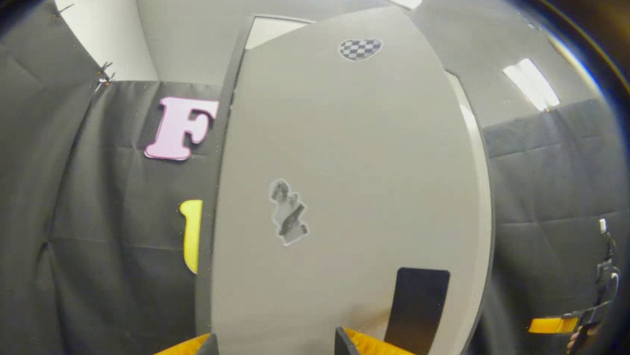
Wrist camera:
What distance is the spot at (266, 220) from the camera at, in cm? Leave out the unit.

22.1

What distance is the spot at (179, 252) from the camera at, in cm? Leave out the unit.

72.2

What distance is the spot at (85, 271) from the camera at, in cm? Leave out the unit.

48.4

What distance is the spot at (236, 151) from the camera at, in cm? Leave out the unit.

27.6

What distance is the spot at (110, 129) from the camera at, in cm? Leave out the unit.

72.1

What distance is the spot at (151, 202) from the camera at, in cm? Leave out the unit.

73.3

